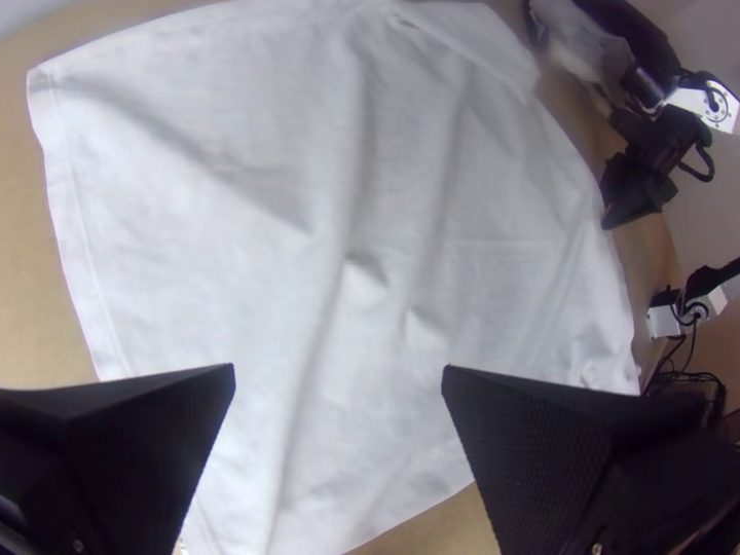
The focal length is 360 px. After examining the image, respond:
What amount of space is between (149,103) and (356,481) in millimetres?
333

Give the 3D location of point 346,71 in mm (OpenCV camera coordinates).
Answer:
(-18, -194, 294)

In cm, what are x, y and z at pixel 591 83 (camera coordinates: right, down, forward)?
(39.4, -33.4, 46.0)

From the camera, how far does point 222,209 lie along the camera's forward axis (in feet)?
0.75

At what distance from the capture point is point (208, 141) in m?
0.23

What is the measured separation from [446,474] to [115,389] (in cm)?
27.6

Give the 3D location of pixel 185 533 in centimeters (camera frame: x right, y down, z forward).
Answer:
(-12.4, 18.0, 17.3)

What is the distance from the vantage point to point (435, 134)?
319 mm

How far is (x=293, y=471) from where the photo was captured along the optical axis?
0.21m

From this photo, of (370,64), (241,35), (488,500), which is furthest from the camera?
(370,64)

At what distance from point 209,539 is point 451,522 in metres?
0.20

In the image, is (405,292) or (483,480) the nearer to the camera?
(483,480)

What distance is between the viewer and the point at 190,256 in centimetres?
21.3

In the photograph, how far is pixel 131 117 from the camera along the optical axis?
0.21 meters

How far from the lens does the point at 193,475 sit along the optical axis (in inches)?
2.98

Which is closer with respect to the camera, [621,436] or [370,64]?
[621,436]

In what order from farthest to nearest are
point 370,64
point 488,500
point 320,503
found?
1. point 370,64
2. point 320,503
3. point 488,500

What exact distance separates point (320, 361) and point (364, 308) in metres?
0.05

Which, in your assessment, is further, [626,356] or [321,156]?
[626,356]

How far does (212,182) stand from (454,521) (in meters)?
0.34

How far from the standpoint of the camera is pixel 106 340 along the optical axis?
0.18 meters

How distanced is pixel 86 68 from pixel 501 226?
1.374 feet

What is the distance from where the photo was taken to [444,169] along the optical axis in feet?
1.03
